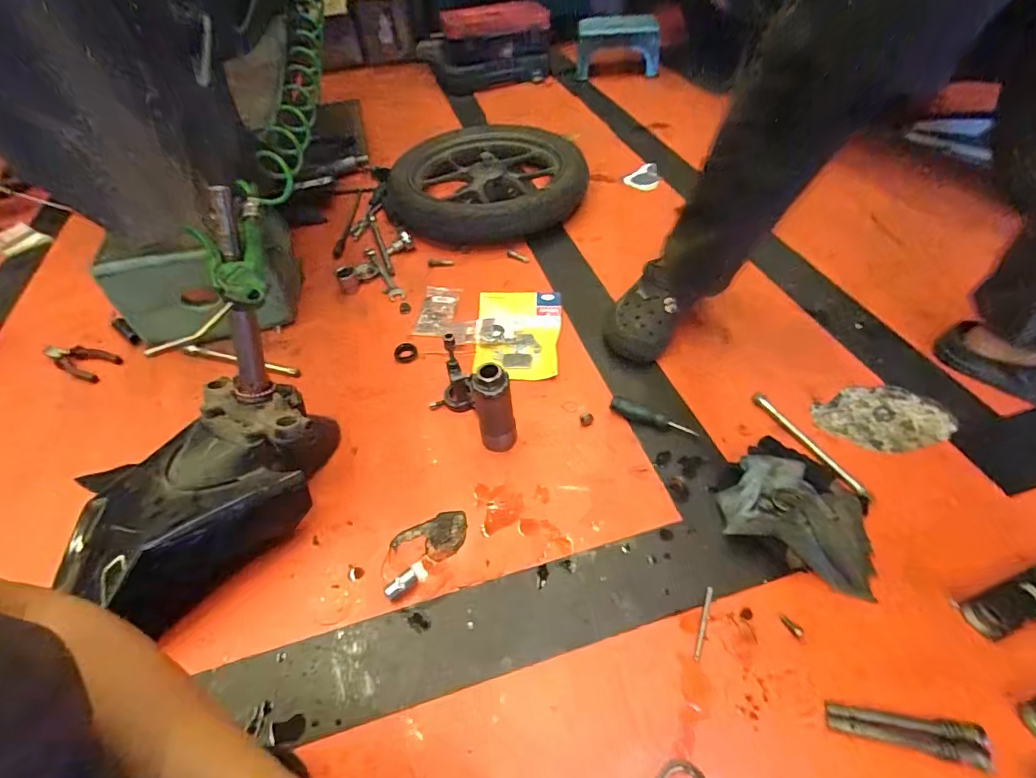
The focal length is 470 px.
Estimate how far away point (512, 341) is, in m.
0.83
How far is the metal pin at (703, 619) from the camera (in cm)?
53.4
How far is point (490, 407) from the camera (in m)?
0.64
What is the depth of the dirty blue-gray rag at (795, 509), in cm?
59.0
